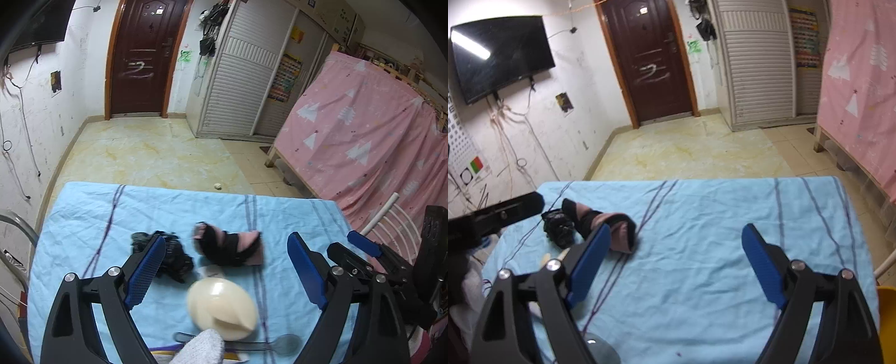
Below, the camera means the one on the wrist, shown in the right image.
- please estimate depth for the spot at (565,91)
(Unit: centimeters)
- 150.3 cm
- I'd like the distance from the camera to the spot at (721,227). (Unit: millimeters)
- 206 mm
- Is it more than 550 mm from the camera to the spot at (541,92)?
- Yes
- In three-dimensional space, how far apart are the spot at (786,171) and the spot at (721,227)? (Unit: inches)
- 53.3 in
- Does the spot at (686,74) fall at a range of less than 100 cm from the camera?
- No
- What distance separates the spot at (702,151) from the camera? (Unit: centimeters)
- 174.9 cm
